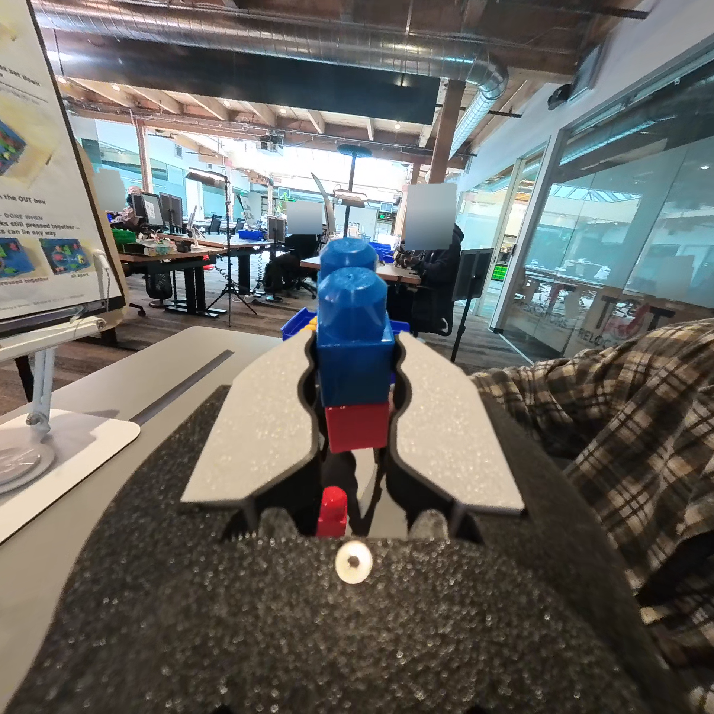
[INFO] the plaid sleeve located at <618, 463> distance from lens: 36.5 cm
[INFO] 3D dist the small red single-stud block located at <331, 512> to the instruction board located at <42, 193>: 44.2 cm
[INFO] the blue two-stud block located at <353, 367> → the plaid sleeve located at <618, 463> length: 42.1 cm
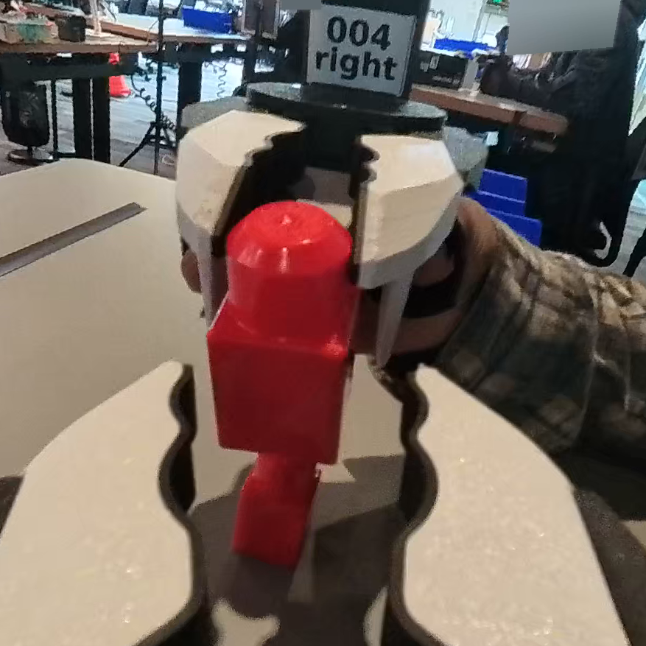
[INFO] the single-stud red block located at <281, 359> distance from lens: 12.8 cm
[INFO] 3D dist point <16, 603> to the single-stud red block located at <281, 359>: 7.3 cm
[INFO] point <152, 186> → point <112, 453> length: 75.8 cm
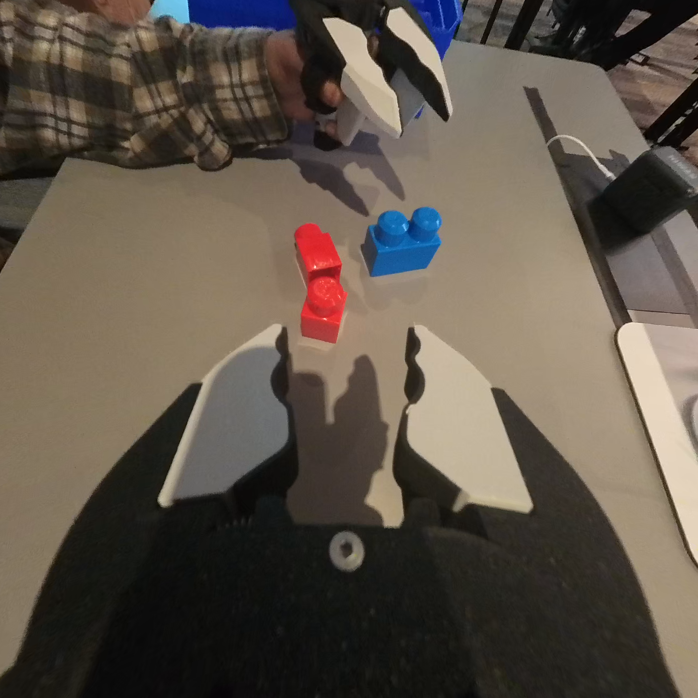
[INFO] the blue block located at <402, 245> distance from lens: 26.4 cm
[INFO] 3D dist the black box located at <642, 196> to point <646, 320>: 15.7 cm
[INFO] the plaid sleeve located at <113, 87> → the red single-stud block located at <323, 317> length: 28.6 cm
